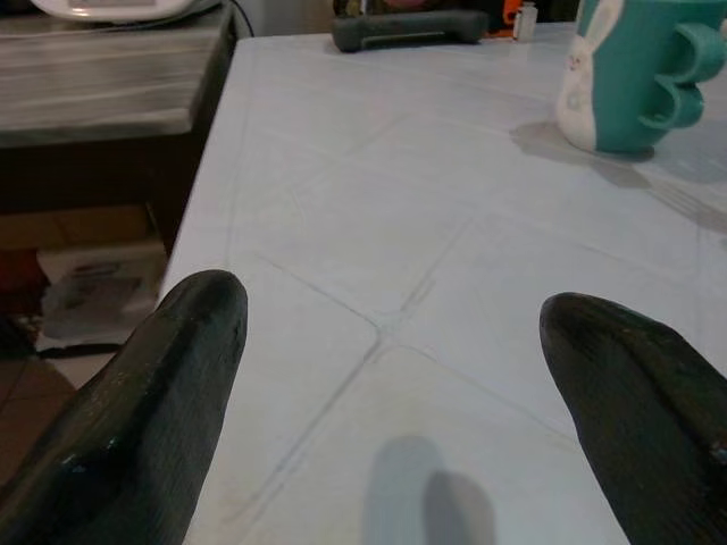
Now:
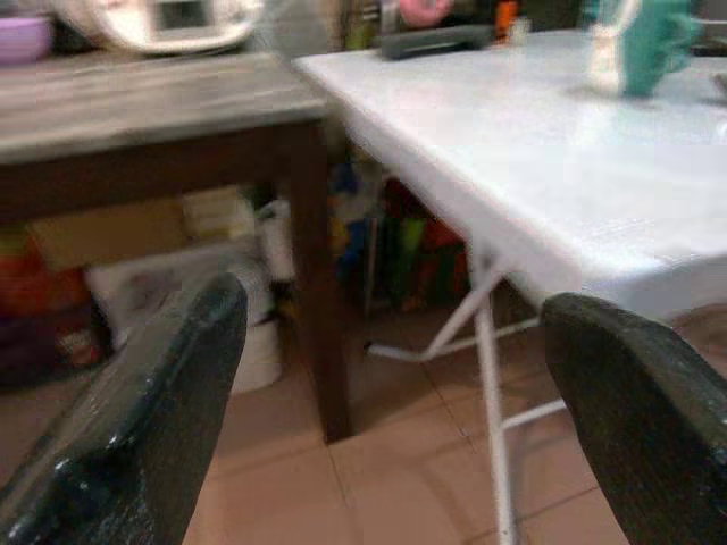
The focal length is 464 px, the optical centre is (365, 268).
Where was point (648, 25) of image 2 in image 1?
[640, 43]
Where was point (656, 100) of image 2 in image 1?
[651, 164]
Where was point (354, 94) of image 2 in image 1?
[243, 103]
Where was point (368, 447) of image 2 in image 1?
hidden
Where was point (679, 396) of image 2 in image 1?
on the gripper
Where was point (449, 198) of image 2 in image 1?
hidden
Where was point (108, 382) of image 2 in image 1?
on the gripper
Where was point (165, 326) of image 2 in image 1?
on the gripper
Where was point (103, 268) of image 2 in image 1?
[48, 255]
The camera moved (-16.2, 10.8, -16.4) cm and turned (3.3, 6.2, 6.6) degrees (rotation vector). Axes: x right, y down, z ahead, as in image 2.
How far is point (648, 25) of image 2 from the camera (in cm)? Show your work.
Same point in image 1: (640, 43)
Lens distortion: small
Corrected for the turn = (640, 43) rotated by (-3.3, -6.2, -6.6) degrees = (547, 61)
Disparity in x = 547 − 648 = -101 px
Pixels from centre = 547 − 365 = 182 px
Depth = (focal length × move right − pixels from centre × move ahead) / disparity = (464 × (-16.2) − 182 × (-16.4)) / (-101) = (-7516.8 − (-2984.8)) / (-101) = -4532 / (-101) = 44.9 cm
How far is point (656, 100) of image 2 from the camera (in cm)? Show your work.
Same point in image 1: (651, 164)
Lens distortion: small
Corrected for the turn = (651, 164) rotated by (-3.3, -6.2, -6.6) degrees = (572, 170)
Disparity in x = 572 − 656 = -84 px
Pixels from centre = 572 − 365 = 207 px
Depth = (focal length × move right − pixels from centre × move ahead) / disparity = (464 × (-16.2) − 207 × (-16.4)) / (-84) = (-7516.8 − (-3394.8)) / (-84) = -4122 / (-84) = 49.1 cm
